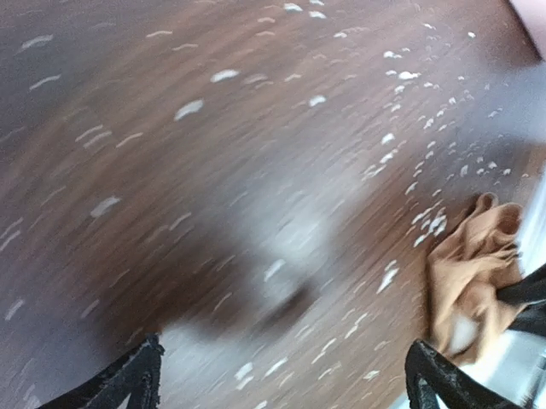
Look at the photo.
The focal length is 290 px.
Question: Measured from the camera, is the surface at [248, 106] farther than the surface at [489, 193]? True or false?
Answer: False.

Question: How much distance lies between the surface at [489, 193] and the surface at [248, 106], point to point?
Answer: About 189 mm.

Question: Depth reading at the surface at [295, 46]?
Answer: About 109 mm.

